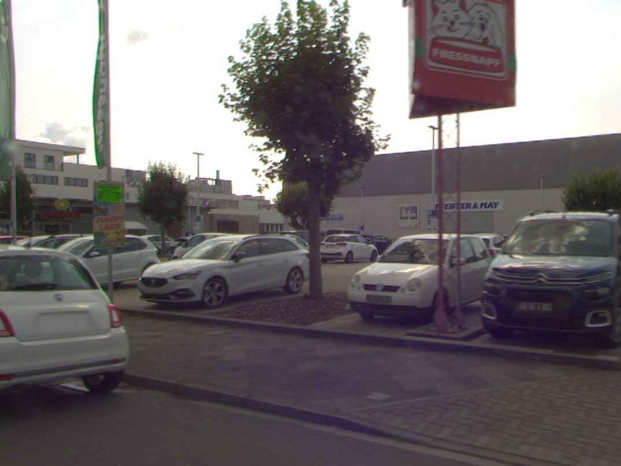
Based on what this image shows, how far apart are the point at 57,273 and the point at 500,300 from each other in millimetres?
5341

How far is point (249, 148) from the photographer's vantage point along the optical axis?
12.6m

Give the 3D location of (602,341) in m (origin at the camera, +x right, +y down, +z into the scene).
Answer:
(3.79, 1.35, 7.08)

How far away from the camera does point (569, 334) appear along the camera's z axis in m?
6.82

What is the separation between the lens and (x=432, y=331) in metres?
8.13

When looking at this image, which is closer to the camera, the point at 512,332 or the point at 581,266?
the point at 581,266

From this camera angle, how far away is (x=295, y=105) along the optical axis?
429 inches

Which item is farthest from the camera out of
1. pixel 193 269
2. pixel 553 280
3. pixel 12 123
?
pixel 12 123

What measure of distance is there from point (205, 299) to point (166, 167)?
2964 centimetres

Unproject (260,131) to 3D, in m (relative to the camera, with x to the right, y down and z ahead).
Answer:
(-1.08, -2.17, 12.86)

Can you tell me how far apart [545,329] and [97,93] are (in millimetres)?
9810

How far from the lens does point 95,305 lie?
5.95 m

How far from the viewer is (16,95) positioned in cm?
1380

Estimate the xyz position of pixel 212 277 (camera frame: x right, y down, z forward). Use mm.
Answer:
(-2003, 881, 12042)

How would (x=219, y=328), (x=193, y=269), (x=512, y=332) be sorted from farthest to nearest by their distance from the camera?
1. (x=193, y=269)
2. (x=219, y=328)
3. (x=512, y=332)

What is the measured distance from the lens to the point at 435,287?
9151 mm

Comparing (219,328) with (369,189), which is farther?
(369,189)

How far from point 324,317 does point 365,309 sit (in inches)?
42.7

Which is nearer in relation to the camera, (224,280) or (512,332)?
(512,332)

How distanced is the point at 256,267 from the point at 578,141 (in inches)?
2165

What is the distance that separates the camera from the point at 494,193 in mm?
63856

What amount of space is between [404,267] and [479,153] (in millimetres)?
58977

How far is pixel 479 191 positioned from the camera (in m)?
65.0
